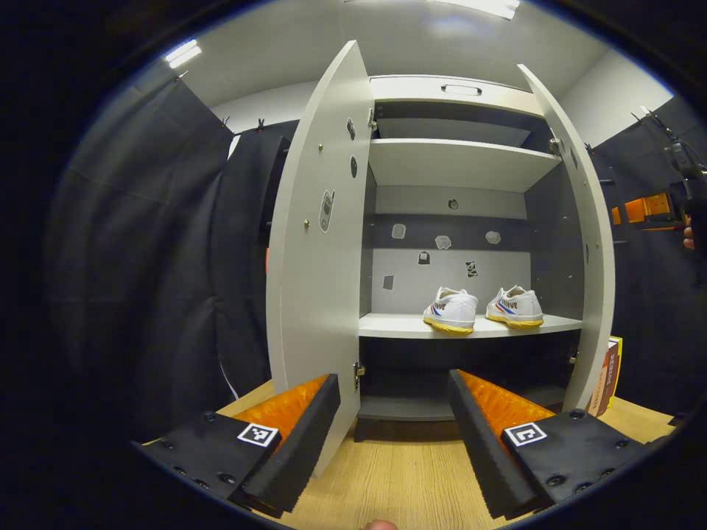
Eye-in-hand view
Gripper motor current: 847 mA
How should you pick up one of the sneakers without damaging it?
Grip it gently by the heel or sides and lift it straight up off the shelf.

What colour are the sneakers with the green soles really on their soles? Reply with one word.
Yellow

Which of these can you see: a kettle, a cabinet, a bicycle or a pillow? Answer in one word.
Cabinet

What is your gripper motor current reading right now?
My gripper motor current is 847 mA.

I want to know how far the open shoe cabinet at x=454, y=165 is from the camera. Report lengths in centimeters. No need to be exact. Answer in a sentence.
The camera sees the open shoe cabinet at x=454, y=165 at a depth of 54 cm.

